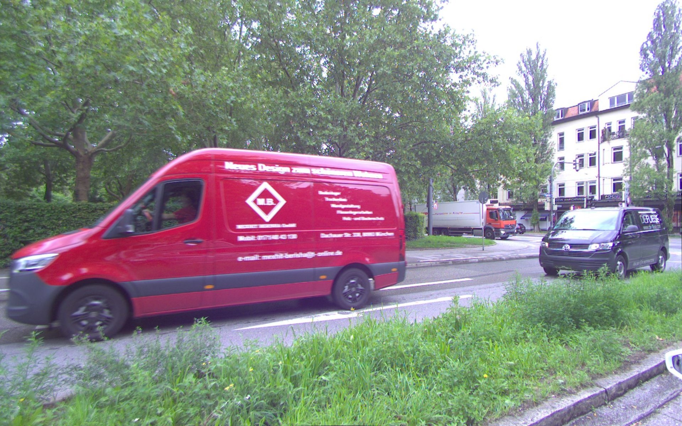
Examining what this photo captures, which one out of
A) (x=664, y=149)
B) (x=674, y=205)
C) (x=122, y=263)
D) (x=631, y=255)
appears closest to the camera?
(x=122, y=263)

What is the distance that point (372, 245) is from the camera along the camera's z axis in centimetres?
616

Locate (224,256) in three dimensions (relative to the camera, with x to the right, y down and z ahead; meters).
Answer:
(-1.70, 0.56, 4.99)

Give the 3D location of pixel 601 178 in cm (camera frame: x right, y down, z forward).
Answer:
(3874, -536, 5252)

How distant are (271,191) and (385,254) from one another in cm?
226

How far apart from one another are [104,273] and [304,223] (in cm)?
272

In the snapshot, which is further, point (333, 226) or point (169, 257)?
point (333, 226)

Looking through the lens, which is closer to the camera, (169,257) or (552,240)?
(169,257)

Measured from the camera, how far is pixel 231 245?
5.05m

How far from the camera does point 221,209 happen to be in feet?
17.6

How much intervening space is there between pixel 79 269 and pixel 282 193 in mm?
2781

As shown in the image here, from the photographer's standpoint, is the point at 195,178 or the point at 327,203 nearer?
the point at 195,178

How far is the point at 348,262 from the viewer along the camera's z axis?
19.3 ft

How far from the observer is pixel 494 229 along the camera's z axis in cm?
3220

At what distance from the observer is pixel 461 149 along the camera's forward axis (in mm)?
18411

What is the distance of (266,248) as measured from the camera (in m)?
5.28

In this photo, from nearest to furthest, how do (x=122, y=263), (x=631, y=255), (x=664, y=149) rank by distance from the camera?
(x=122, y=263) → (x=631, y=255) → (x=664, y=149)

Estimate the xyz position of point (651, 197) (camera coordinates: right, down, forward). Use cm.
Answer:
(4165, -237, 4725)

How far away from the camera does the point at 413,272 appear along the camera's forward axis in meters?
6.59

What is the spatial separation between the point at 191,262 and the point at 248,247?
2.59 feet

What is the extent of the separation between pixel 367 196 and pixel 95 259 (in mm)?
4089

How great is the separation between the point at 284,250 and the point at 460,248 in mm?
13579

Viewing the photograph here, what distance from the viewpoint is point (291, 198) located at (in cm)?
557
